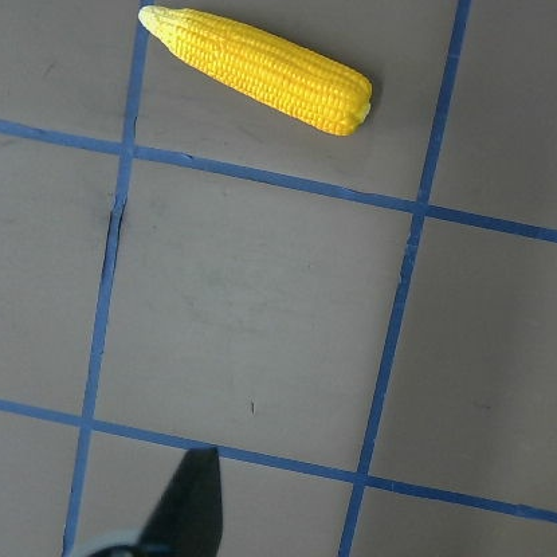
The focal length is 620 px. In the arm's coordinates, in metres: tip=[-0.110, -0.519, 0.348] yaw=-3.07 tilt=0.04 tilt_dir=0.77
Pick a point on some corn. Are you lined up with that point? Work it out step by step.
Corn: pixel (282, 74)
Spot straight below the gripper: (384, 252)
Error right in the image ≈ -0.072 m
Error up in the image ≈ 0.136 m
Image right, in the arm's axes = (cos(yaw), sin(yaw)) = (cos(-3.07), sin(-3.07)) = (-0.997, -0.072)
Image up, in the arm's axes = (-sin(yaw), cos(yaw)) = (0.072, -0.997)
Move = error right × image right + error up × image up = -0.072 × (-0.997, -0.072) + 0.136 × (0.072, -0.997) = (0.082, -0.130) m
Target = tip + move = (-0.110, -0.519) + (0.082, -0.130) = (-0.028, -0.649) m
Length of the move = √(0.082² + (-0.130)²) = 0.154 m
Lined up (within 0.02 m)? 0.154 ≥ 0.02, so no
